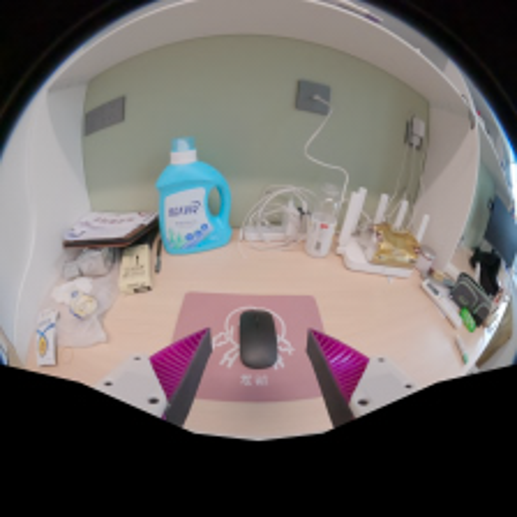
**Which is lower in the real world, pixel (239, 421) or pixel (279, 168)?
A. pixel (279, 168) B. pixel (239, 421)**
B

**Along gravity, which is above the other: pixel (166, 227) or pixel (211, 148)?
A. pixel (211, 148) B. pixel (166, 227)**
A

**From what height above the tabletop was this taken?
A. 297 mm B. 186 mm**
A

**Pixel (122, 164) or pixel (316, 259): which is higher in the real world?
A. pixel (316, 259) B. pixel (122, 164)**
B

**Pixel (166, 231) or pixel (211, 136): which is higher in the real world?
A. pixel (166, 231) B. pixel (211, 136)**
B

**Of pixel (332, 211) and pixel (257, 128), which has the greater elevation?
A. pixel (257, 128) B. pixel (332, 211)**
A

